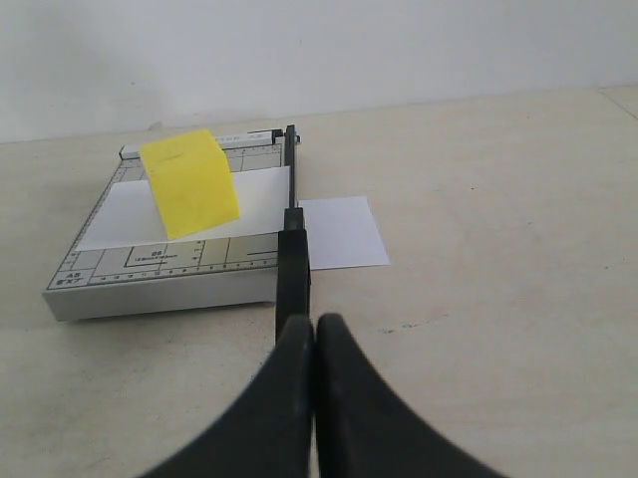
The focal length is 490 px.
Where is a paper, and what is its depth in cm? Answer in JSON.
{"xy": [186, 168], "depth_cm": 37.6}
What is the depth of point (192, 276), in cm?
36.1
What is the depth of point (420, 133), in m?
0.595
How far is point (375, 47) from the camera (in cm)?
61.9
